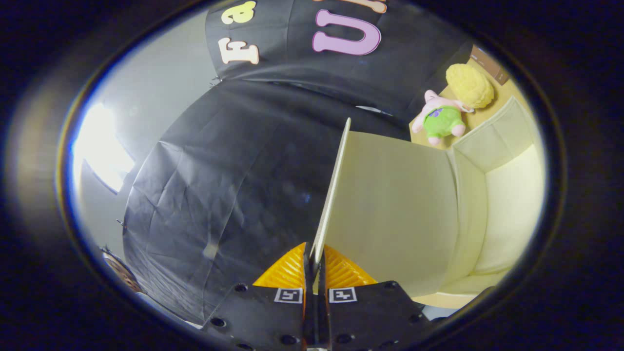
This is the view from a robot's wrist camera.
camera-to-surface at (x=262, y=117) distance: 0.654 meters
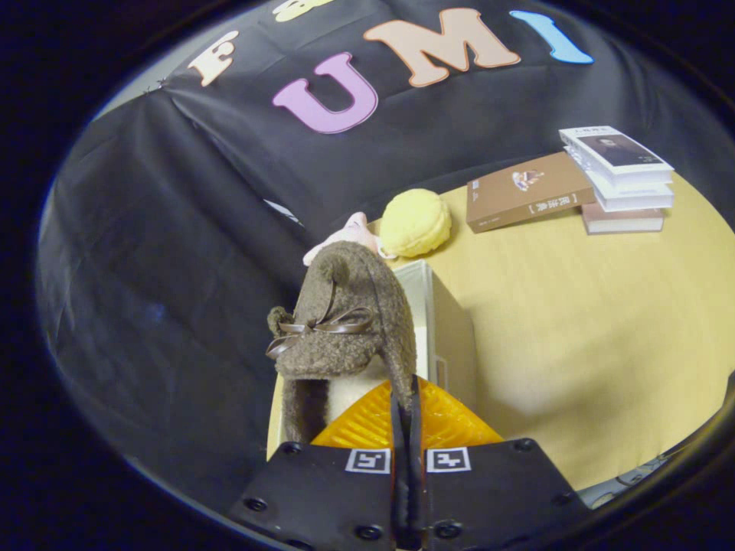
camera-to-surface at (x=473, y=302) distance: 0.396 meters
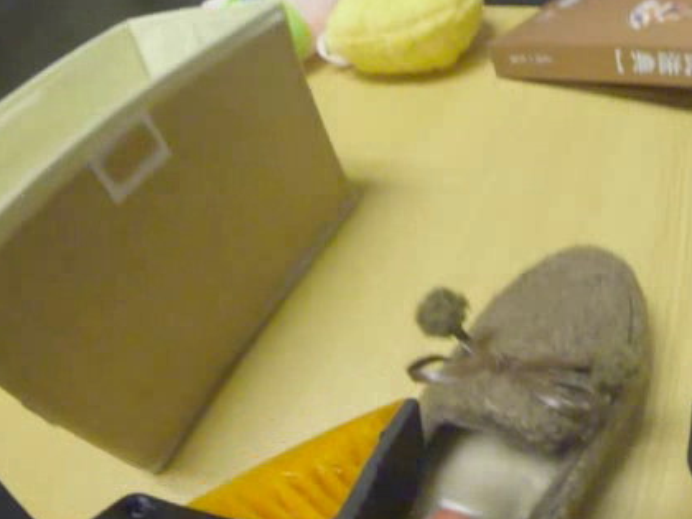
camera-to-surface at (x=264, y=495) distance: 0.109 meters
